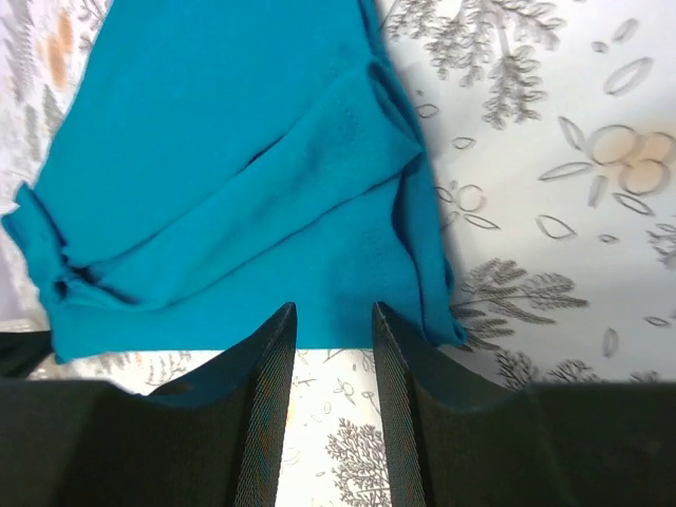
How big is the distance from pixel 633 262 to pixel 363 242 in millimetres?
78

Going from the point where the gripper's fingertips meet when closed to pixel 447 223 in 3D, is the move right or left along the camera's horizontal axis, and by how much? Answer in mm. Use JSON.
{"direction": "right", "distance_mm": 34}

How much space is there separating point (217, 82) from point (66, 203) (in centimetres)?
23.9

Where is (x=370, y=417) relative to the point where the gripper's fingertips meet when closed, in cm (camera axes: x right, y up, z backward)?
(1.4, -4.6, -1.9)

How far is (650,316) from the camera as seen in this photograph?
95 mm

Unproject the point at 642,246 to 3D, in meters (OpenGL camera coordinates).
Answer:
(0.069, 0.003, -0.093)

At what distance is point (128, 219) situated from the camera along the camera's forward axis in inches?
11.06

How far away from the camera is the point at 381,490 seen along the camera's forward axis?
0.174 metres

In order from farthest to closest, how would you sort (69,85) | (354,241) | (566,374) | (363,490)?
(69,85)
(363,490)
(354,241)
(566,374)

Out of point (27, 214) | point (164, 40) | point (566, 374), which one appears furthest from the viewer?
point (27, 214)

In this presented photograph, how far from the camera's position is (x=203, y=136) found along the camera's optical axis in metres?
0.203

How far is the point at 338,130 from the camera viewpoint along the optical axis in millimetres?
137

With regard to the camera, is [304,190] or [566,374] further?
[304,190]

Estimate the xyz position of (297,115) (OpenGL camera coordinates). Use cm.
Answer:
(-1.5, 5.3, -15.4)

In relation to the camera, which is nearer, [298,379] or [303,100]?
[303,100]

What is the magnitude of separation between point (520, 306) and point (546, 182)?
35 millimetres

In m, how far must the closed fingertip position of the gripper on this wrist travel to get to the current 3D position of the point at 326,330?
0.025

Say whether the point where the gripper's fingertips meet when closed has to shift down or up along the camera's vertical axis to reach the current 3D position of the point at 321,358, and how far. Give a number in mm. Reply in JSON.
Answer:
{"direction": "down", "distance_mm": 25}

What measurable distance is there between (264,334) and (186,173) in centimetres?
14.3

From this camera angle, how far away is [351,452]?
18.2 centimetres

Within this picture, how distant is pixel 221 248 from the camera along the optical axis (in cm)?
20.9

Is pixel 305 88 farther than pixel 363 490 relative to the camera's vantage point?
No

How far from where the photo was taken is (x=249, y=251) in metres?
0.194

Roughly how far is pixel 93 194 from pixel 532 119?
0.311m

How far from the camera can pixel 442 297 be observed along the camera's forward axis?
0.129 meters

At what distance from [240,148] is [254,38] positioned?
45mm

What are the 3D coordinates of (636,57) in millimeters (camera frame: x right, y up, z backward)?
(63, 42, -87)
